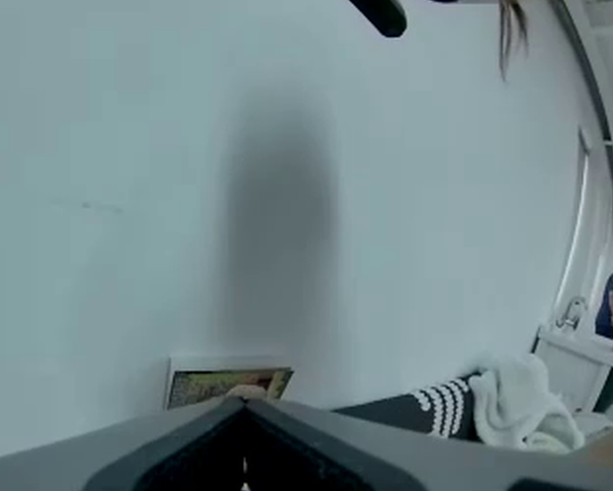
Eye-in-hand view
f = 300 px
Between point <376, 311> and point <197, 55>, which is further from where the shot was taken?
point <376, 311>
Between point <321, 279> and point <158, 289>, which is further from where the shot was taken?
point <321, 279>
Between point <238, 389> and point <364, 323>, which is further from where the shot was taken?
point <364, 323>
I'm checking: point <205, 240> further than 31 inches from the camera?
no
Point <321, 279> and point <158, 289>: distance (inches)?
about 11.4 inches
